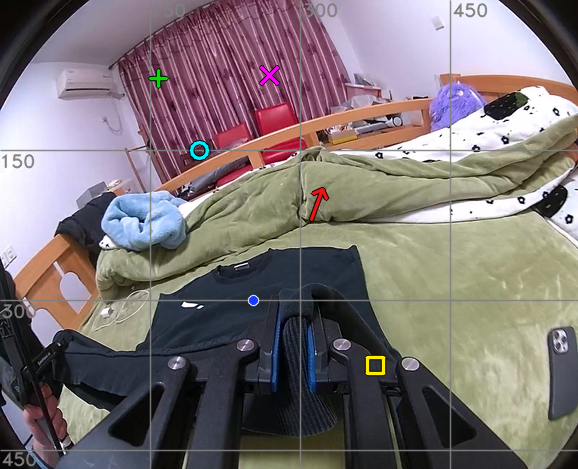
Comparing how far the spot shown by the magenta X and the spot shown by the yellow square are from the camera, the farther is the spot shown by the magenta X.
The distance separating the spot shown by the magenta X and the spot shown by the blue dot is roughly 90.6in.
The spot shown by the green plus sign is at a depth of 63.9in.
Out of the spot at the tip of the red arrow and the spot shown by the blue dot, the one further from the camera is the spot at the tip of the red arrow.
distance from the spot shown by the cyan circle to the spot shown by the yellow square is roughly 98.5in
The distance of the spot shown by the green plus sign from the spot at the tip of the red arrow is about 102.5in.
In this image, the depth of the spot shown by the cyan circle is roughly 81.8in.
